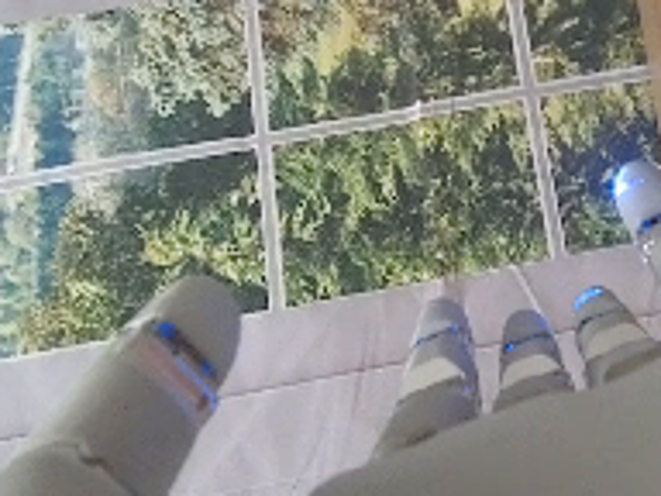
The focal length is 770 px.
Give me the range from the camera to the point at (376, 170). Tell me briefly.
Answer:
From the viewpoint of this photo, the point at (376, 170) is 568 millimetres away.
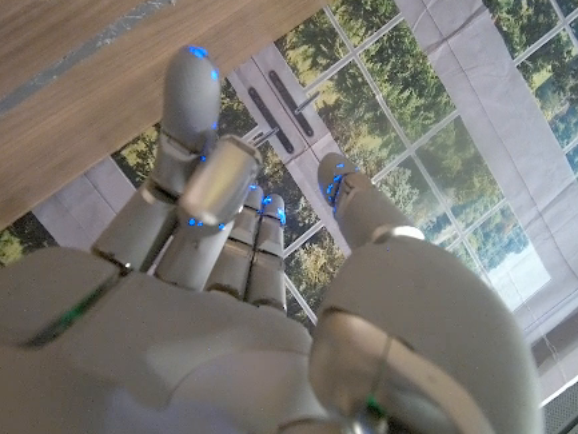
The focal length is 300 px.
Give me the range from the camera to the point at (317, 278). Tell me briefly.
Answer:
From the viewpoint of this photo, the point at (317, 278) is 590 millimetres away.
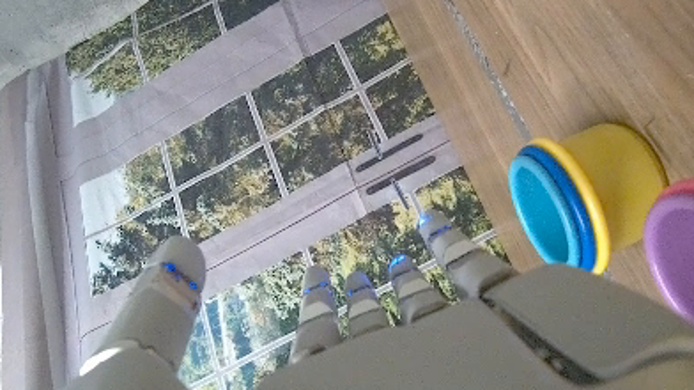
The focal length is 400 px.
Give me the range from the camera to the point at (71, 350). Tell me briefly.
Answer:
From the viewpoint of this photo, the point at (71, 350) is 716 millimetres away.
